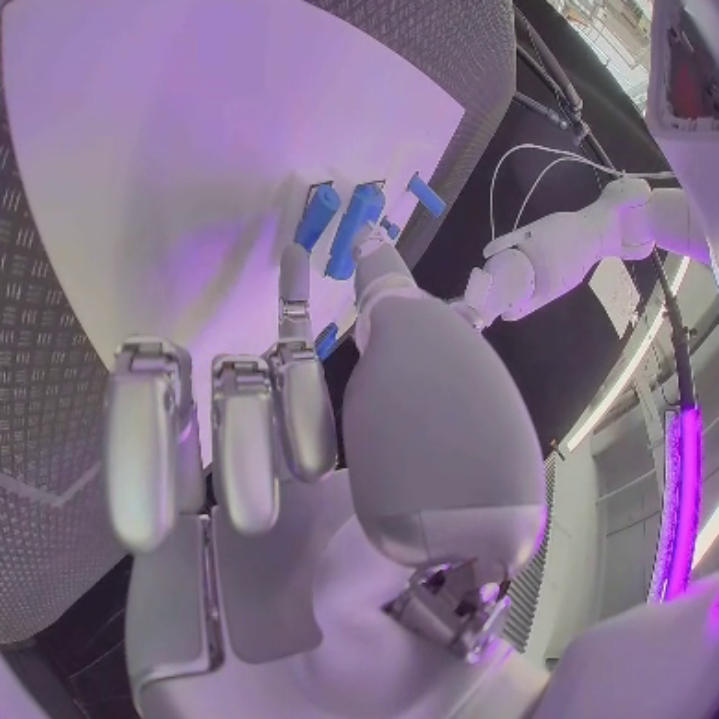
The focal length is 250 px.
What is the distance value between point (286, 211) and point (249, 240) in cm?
2.6

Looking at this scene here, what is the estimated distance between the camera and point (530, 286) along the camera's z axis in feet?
1.117

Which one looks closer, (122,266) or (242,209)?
(122,266)

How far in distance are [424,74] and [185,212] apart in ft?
0.610

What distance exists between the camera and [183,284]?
0.317 ft

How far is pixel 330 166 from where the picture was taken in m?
0.130

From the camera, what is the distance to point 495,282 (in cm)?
35.6

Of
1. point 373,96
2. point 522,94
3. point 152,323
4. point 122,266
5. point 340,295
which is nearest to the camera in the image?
point 122,266

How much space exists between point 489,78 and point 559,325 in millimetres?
924

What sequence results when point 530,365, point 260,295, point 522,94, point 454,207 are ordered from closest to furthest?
point 260,295 < point 522,94 < point 454,207 < point 530,365

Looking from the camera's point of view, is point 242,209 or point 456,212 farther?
point 456,212

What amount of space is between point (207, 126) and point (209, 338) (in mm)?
108

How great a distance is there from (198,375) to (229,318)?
0.045 metres

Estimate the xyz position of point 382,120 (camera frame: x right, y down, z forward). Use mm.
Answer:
(18, -129, 137)

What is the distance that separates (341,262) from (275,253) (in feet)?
0.163

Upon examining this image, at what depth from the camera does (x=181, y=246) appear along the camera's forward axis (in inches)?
3.26

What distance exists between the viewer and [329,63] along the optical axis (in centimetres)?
7.7

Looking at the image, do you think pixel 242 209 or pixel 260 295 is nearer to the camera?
pixel 242 209

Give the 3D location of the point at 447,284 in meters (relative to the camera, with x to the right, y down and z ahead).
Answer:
(0.329, -0.217, 0.879)

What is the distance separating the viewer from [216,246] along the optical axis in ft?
0.329

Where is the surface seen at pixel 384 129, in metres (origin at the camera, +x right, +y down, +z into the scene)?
(0.020, -0.130, 0.146)

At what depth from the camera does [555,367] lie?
0.888 m

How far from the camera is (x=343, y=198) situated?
0.447 ft
